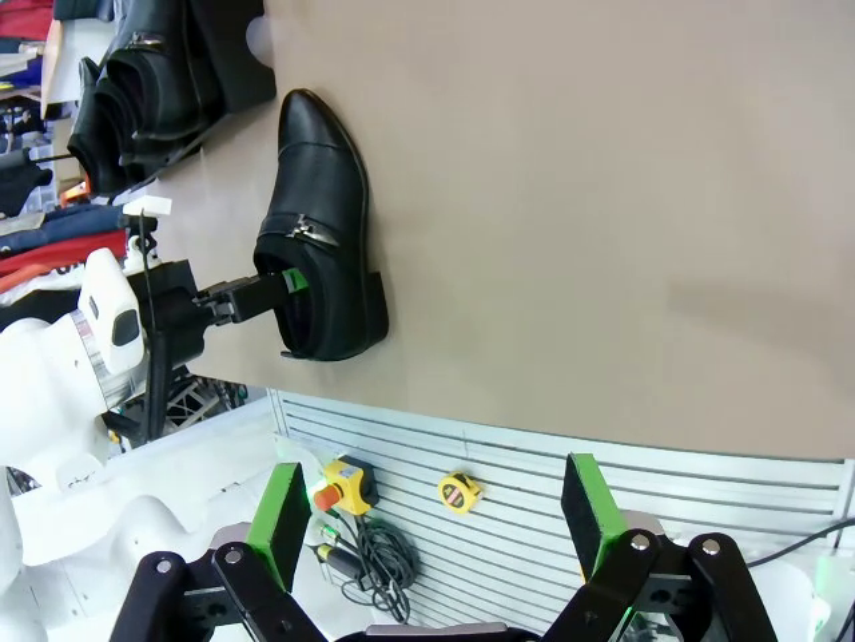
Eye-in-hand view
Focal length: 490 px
The shoe at column 313, row 234 has a width of 10 centimeters.
